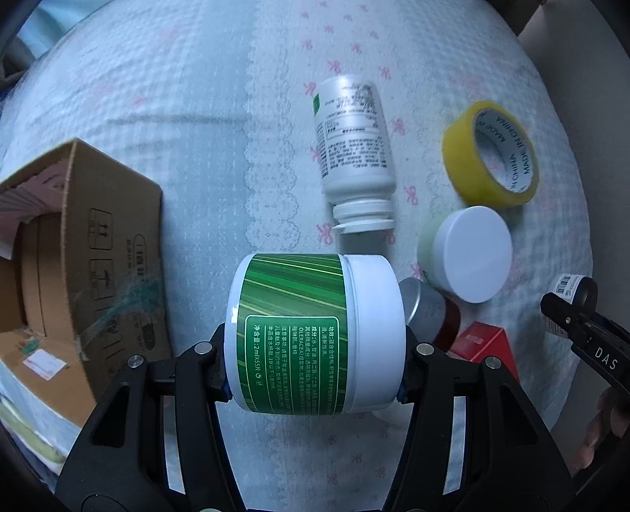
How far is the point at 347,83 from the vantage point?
12.6 centimetres

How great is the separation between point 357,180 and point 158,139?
0.162 metres

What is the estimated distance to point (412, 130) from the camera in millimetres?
170

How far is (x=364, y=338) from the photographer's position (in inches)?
2.88

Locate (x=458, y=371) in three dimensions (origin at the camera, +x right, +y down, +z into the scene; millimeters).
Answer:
(51, 47, 67)

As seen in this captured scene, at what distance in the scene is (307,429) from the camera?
15.0 cm

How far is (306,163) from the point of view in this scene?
16.4cm

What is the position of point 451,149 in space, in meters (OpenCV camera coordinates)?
(0.107, -0.073, 0.160)

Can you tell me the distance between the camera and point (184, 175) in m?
0.157

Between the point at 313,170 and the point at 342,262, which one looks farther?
the point at 313,170

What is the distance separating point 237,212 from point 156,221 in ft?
0.205

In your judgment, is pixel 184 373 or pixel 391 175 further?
pixel 391 175

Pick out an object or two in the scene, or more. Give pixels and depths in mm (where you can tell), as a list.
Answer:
- white pill bottle [354, 149]: 127 mm
- yellow tape roll [490, 153]: 173 mm
- pale blue checked bedspread [196, 118]: 158 mm
- open cardboard box [79, 252]
- white lid [378, 334]: 74 mm

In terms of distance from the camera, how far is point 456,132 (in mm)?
151

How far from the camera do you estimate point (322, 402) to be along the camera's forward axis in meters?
0.073

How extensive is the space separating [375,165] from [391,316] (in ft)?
0.276

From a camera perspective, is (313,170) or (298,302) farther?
(313,170)

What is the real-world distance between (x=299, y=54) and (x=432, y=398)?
0.243 meters
